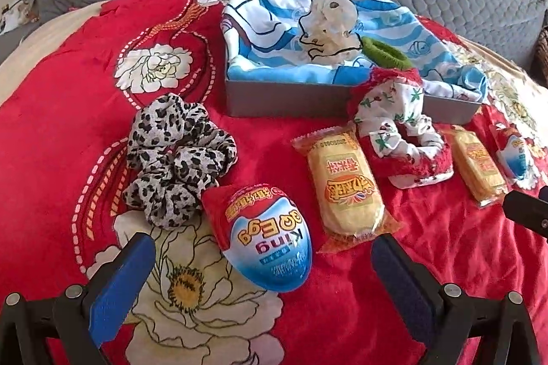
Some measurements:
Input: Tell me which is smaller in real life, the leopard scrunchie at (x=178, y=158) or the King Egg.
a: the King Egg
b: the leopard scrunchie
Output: a
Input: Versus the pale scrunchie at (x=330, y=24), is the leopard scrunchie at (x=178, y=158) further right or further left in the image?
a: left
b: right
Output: a
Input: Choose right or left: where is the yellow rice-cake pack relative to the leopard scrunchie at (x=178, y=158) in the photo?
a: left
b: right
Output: b
